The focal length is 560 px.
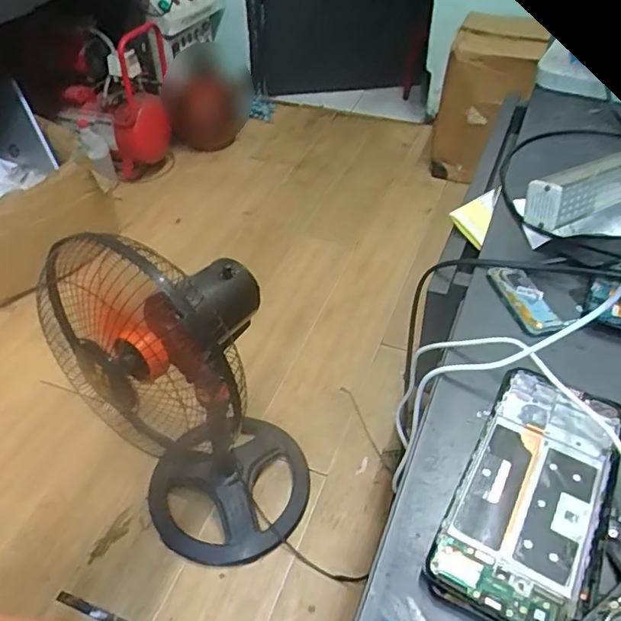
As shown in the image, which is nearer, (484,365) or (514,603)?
(514,603)

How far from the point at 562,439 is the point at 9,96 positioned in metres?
1.923

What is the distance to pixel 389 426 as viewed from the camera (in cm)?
122.4

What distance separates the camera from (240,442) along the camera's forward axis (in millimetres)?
1195

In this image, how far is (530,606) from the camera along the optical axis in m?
0.264

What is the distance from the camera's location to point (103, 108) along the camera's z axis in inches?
73.06

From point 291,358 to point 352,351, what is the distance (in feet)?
0.512

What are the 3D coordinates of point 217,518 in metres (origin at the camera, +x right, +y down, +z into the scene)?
(-0.180, 0.403, 1.082)

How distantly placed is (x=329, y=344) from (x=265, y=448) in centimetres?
34.5

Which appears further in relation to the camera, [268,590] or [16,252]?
[16,252]

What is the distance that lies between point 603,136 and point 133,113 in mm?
1584

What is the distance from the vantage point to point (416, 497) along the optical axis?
321 mm

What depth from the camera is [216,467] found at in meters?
1.076

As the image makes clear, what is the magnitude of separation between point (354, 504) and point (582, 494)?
2.881 feet

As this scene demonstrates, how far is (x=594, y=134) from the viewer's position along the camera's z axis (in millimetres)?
594

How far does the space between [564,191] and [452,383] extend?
160mm

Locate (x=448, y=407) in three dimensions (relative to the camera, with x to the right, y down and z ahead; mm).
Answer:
(89, 62, 361)

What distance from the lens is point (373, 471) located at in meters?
1.178

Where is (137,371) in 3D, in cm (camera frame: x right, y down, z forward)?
(-23.1, 8.2, 74.6)

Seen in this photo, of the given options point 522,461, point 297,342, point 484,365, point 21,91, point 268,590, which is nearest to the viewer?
point 522,461

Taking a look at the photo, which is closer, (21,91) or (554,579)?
(554,579)

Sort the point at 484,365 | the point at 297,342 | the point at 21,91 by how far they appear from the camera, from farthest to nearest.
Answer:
the point at 21,91, the point at 297,342, the point at 484,365

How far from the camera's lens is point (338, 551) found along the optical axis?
105.7 cm
